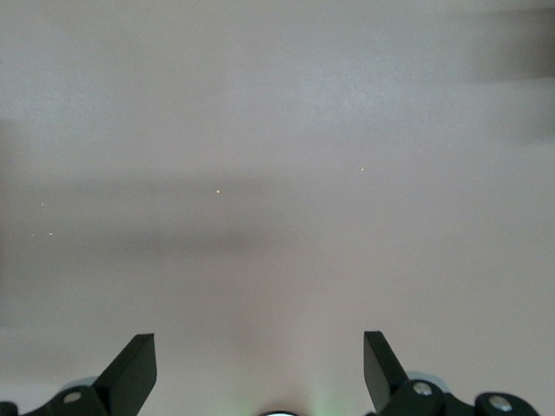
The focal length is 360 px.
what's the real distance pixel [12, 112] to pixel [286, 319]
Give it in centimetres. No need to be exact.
Approximately 59 cm.
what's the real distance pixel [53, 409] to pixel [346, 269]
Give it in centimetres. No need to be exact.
Approximately 56 cm.
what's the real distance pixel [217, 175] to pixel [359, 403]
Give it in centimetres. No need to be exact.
Approximately 52 cm.
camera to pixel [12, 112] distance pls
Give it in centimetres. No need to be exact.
Approximately 59 cm.
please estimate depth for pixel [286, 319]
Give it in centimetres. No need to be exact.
Approximately 66 cm.
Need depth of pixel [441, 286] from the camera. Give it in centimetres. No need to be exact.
Approximately 63 cm.
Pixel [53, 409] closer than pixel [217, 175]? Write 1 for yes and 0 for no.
1
